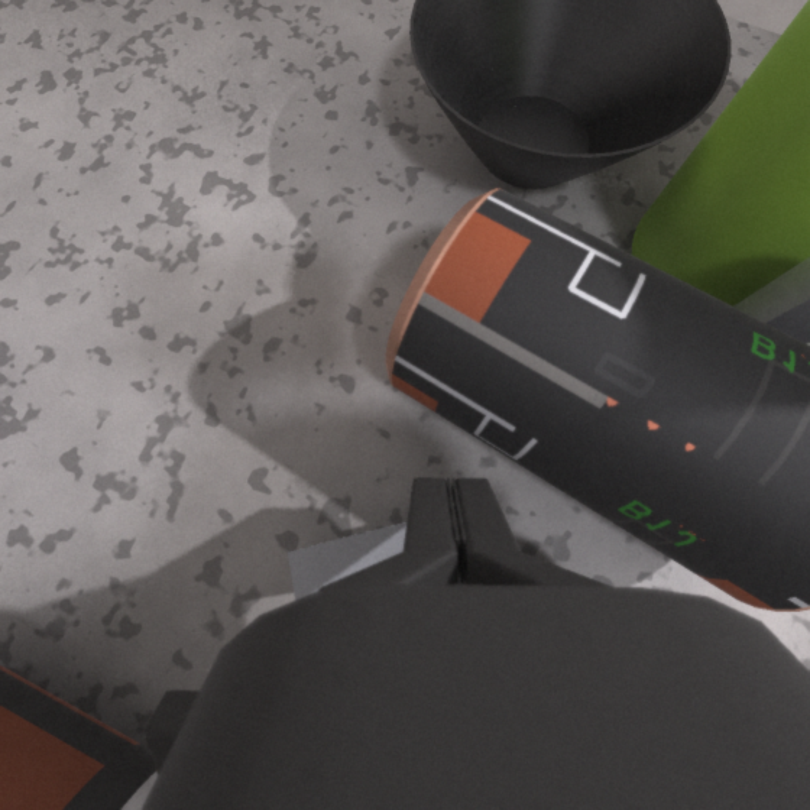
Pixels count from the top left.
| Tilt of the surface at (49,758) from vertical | 14° |
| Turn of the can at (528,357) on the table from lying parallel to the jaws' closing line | 33° |
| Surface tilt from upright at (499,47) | 35° |
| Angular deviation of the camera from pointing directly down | 15° |
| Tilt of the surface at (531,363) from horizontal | 36° |
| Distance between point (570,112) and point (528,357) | 15.9cm |
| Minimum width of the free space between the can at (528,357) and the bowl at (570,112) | 1.9cm |
